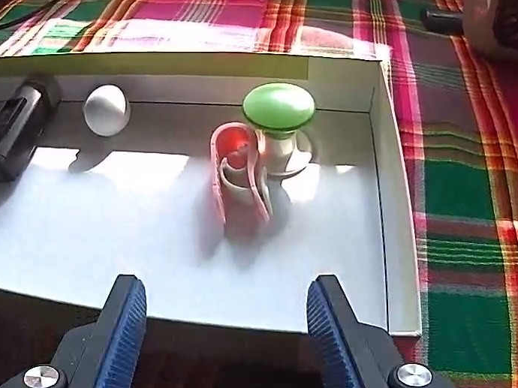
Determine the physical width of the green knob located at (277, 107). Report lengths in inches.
1.3 inches
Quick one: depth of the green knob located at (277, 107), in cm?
20.7 centimeters
